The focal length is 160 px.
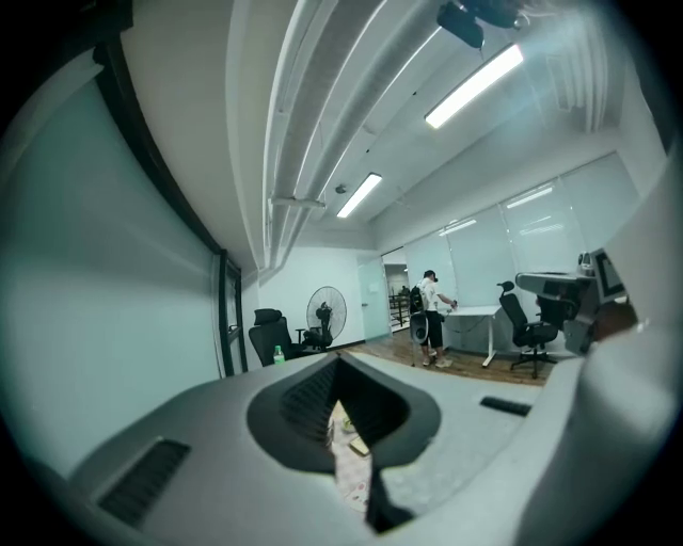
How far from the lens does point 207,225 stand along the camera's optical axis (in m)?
0.878

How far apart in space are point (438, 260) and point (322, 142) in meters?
2.838

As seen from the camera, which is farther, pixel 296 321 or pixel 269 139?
pixel 296 321

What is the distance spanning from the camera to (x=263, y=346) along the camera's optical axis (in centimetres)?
144.4

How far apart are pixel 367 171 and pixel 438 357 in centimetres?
327.0

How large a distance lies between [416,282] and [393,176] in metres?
2.235

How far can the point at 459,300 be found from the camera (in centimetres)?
247.4

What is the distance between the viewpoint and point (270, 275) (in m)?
3.190

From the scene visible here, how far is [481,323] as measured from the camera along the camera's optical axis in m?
2.052

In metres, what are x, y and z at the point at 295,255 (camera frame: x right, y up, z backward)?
(-1.016, 0.390, -3.493)

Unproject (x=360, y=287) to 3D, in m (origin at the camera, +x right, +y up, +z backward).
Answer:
(0.488, -0.368, -4.026)

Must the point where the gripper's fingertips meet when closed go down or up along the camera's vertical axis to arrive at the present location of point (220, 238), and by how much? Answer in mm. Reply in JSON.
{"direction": "up", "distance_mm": 328}

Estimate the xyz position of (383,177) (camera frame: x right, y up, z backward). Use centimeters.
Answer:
(79.6, 177.8, -269.1)

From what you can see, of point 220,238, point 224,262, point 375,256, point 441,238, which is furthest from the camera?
point 375,256

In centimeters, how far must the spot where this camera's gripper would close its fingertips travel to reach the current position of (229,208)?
99.5

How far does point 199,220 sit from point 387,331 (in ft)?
14.356

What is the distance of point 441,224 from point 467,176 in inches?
39.28

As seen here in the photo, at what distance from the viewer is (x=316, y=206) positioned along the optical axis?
1159 mm

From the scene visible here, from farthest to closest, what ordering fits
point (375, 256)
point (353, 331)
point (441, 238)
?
1. point (375, 256)
2. point (353, 331)
3. point (441, 238)

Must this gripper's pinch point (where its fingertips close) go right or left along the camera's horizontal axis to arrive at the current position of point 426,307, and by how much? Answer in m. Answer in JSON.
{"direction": "right", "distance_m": 1.279}

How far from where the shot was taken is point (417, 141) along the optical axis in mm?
1853

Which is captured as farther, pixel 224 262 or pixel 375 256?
pixel 375 256

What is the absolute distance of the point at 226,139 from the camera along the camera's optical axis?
37.6 cm

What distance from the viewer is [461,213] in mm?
2339

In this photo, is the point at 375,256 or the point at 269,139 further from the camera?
the point at 375,256

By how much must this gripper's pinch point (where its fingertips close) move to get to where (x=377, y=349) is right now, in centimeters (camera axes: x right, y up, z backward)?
(79.2, -162.9, -319.0)

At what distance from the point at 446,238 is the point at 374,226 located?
2.237 m
